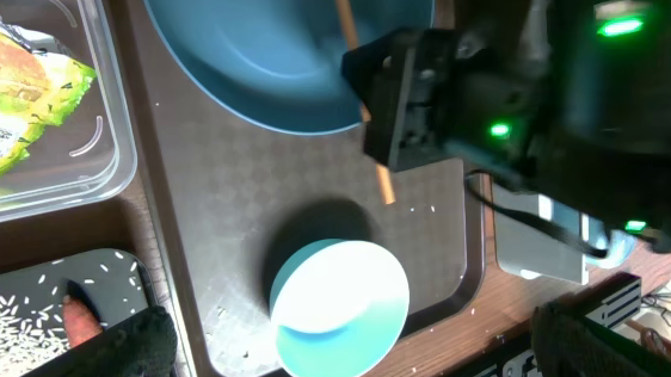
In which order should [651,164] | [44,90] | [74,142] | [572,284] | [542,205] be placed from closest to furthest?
[651,164], [44,90], [74,142], [542,205], [572,284]

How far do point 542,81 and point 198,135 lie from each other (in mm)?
224

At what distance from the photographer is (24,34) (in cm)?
19.2

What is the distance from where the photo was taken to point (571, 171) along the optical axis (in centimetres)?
14.0

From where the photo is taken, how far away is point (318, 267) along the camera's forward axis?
332 mm

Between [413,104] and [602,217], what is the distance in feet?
0.29

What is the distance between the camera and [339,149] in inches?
13.04

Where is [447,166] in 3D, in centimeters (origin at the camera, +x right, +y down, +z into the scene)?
(11.2, -2.2, 38.3)

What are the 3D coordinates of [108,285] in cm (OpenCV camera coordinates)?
(-15.7, 6.7, 27.3)

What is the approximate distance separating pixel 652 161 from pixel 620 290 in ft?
1.75

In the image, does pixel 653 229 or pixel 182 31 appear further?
pixel 182 31

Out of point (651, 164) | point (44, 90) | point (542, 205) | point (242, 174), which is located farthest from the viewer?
point (542, 205)

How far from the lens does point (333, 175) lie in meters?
0.33

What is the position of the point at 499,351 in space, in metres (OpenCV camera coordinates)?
(0.198, 0.197, 0.459)

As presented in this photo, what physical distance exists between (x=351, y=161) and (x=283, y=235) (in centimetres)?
8.5

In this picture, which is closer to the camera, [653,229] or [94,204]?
[653,229]

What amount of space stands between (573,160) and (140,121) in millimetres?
255

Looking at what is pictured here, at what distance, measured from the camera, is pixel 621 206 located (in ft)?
0.42

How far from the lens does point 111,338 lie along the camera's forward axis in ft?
0.25

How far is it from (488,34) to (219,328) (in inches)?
11.06

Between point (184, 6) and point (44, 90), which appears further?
point (184, 6)

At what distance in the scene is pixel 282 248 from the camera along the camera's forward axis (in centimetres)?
32.4

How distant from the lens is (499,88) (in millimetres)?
160
